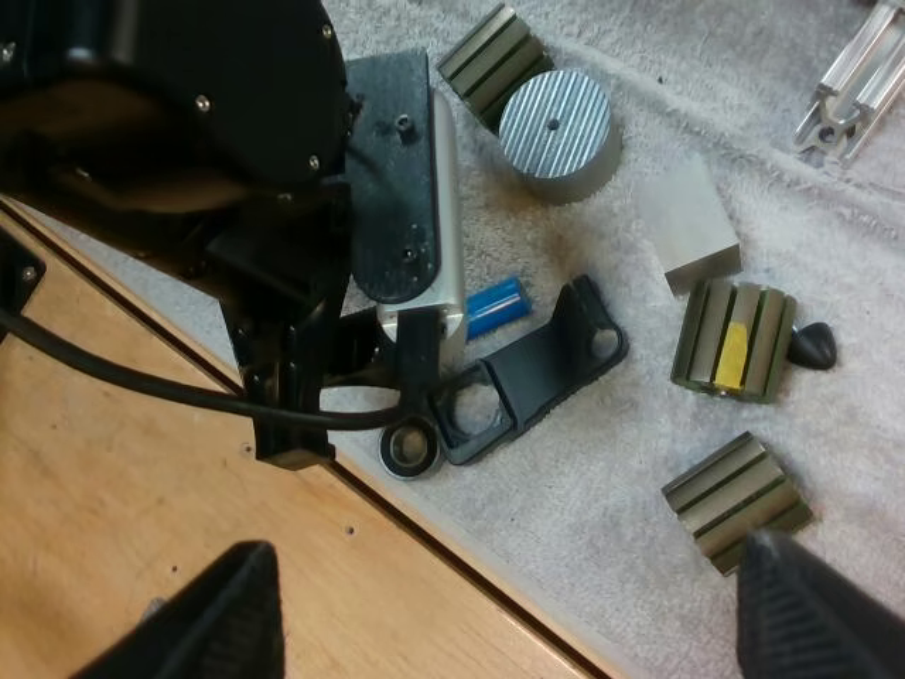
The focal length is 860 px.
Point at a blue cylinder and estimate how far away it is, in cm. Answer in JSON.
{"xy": [504, 303], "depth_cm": 37.9}
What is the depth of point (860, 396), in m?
0.338
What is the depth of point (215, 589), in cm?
9.3
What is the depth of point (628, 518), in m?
0.359
